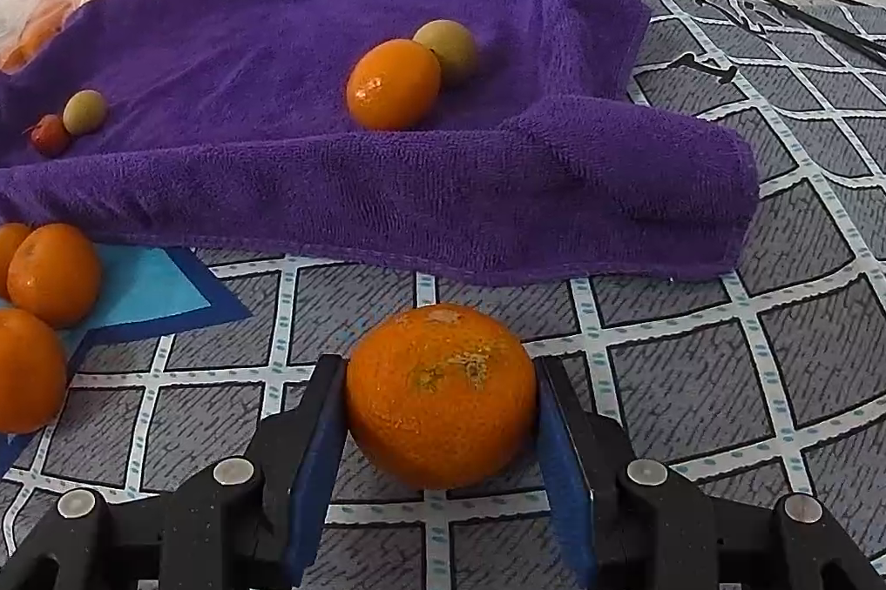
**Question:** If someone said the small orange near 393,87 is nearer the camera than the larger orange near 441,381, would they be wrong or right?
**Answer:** wrong

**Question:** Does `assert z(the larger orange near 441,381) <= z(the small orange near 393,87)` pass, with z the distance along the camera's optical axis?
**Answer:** yes

